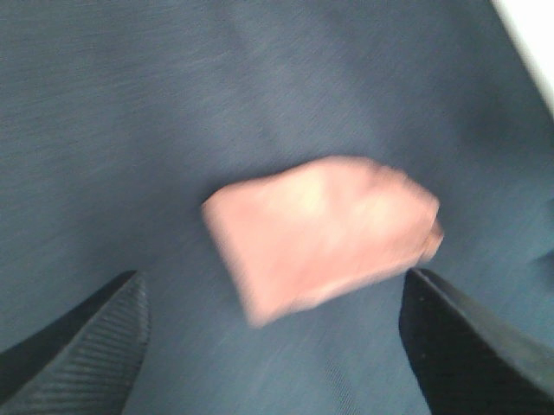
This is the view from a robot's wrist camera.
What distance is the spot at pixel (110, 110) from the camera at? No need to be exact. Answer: 364 mm.
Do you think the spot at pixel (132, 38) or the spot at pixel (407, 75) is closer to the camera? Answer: The spot at pixel (132, 38).
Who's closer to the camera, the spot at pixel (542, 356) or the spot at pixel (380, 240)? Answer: The spot at pixel (542, 356).
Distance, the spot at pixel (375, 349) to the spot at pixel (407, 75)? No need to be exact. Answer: 279 mm.
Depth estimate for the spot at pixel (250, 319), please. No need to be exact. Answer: 371 mm.
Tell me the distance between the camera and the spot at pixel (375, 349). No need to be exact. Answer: 396 mm.
